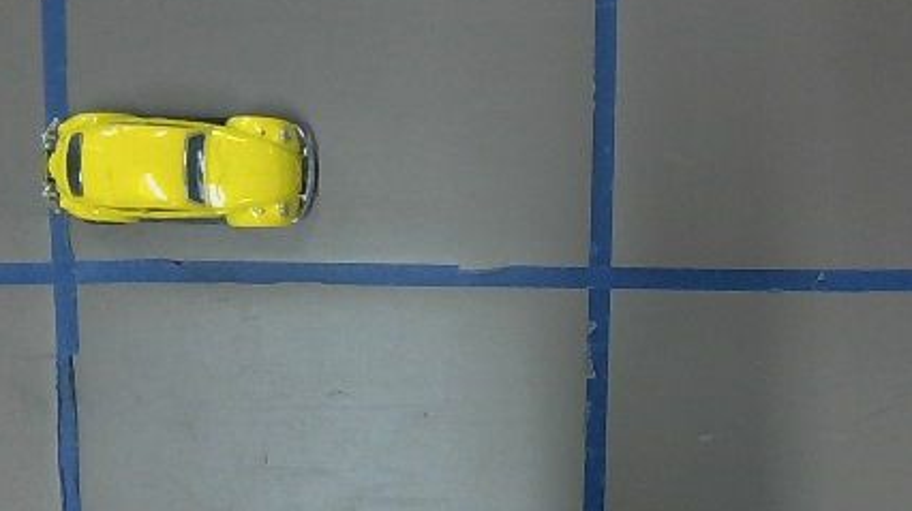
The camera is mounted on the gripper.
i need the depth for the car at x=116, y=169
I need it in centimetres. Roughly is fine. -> About 41 cm.
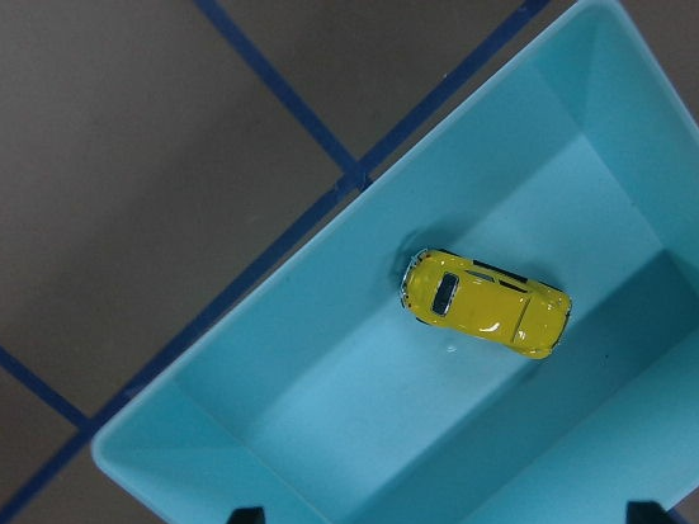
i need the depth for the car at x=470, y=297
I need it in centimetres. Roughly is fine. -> About 35 cm.
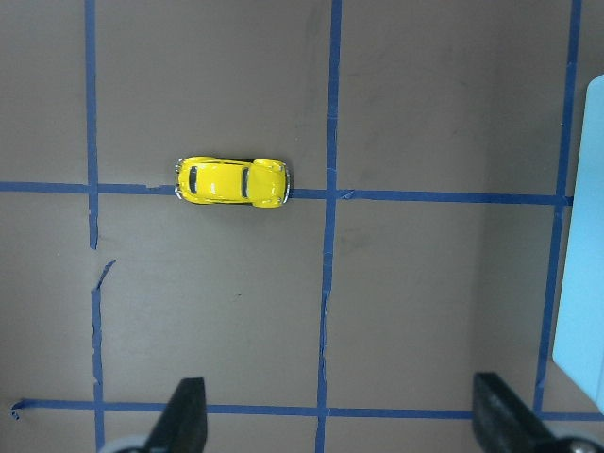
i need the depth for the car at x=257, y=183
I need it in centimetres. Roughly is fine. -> About 42 cm.
